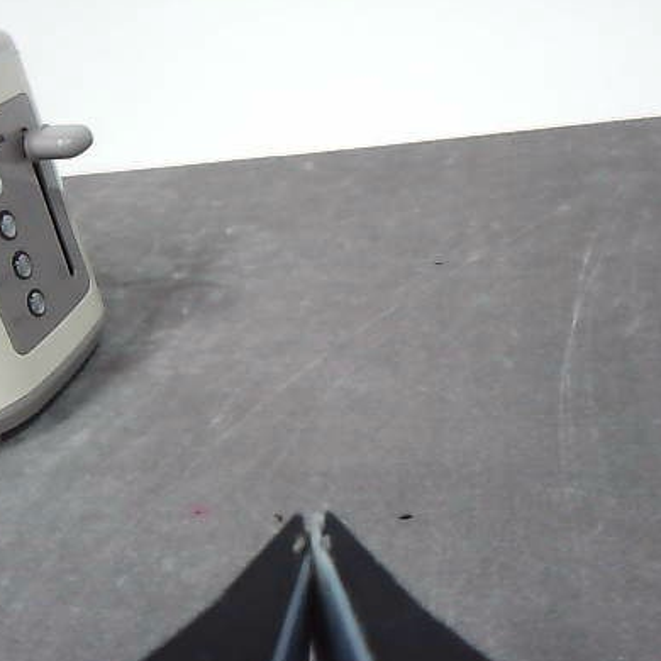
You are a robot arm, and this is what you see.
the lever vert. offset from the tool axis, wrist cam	up: 48 mm
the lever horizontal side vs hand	left
